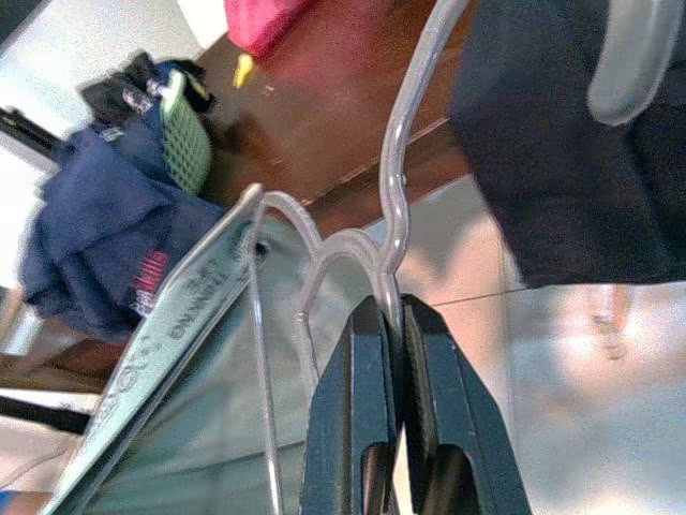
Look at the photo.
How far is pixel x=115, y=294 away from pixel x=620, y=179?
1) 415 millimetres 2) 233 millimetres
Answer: 1) 415 millimetres
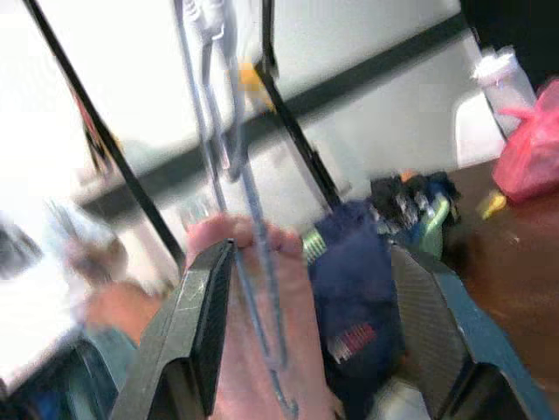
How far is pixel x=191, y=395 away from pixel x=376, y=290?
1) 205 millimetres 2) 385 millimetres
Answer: 2) 385 millimetres
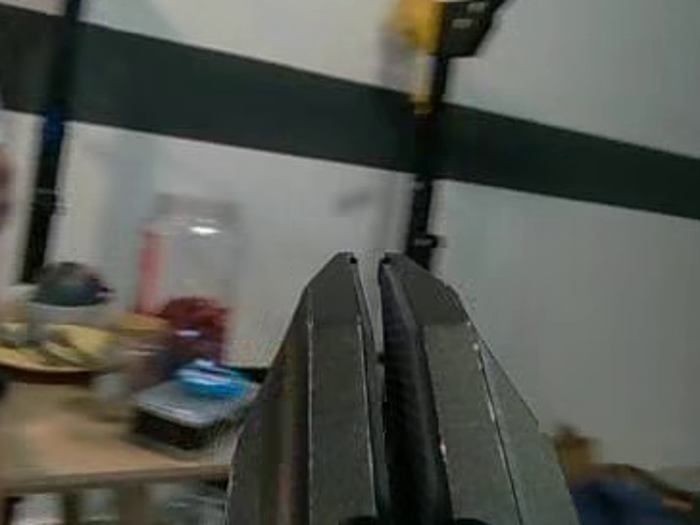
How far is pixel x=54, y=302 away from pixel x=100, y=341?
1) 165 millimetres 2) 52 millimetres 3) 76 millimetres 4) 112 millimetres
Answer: 3) 76 millimetres
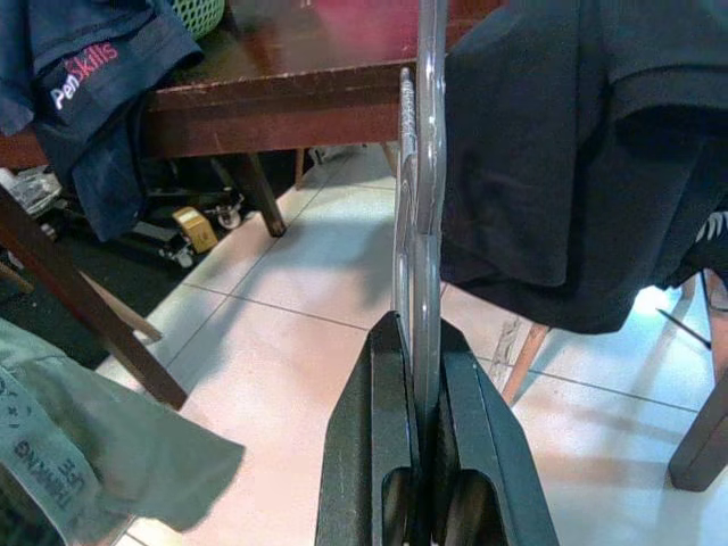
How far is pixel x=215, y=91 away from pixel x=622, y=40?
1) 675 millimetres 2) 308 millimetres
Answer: 2) 308 millimetres
